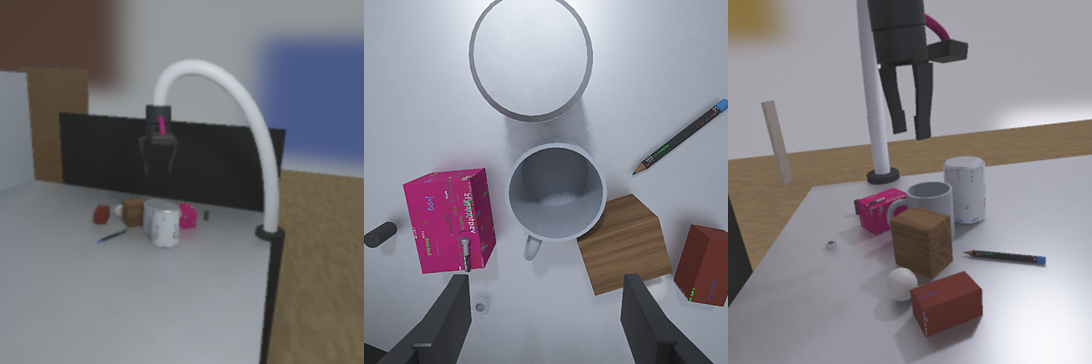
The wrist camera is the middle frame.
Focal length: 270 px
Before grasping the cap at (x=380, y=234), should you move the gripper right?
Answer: no
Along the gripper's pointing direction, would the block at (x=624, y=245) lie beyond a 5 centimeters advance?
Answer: yes
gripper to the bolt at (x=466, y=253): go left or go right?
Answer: left
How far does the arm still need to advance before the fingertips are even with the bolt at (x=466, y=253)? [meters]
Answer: 0.118 meters
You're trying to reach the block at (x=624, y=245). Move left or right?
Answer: right
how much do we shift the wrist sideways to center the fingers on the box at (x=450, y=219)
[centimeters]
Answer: left by 8.5 centimeters
